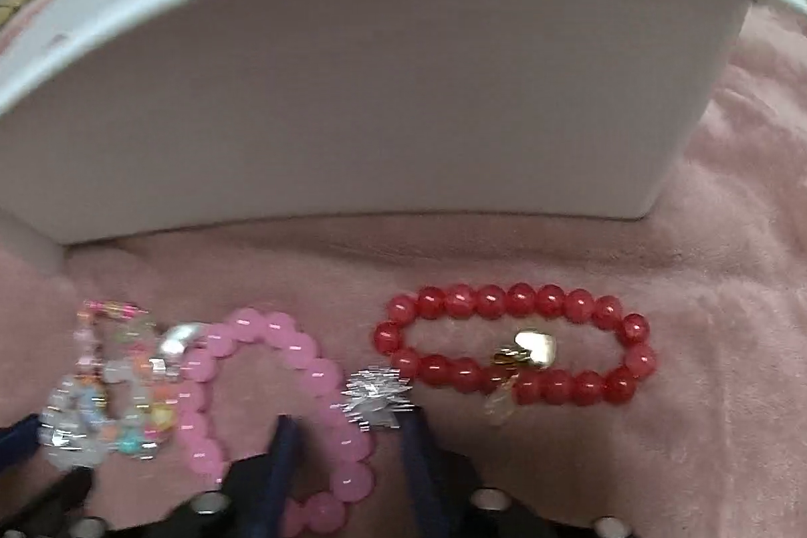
The silver tinsel charm @ 378,396 less wide than 3 cm? True or false? true
What's the distance from my viewpoint to the silver tinsel charm @ 378,396? roughly 11.4 cm
please estimate depth for the white box @ 351,95 roughly 8.1 cm
